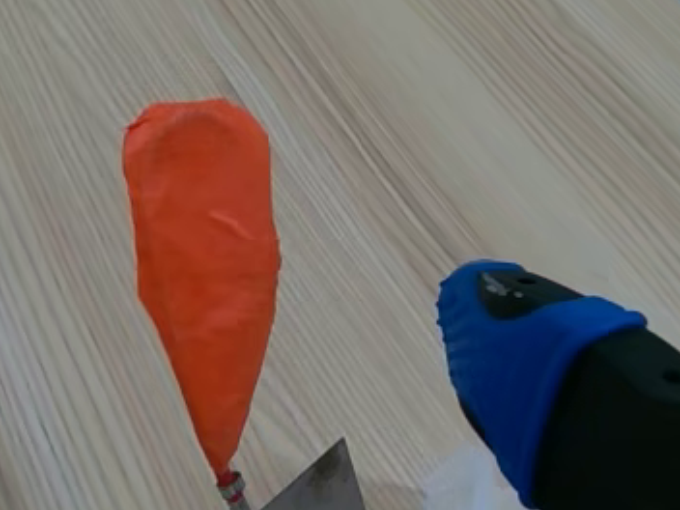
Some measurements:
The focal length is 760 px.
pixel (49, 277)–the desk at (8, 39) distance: 120 millimeters
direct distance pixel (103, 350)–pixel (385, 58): 191 millimeters
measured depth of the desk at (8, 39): 312 millimeters
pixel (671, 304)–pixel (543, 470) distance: 237 millimeters
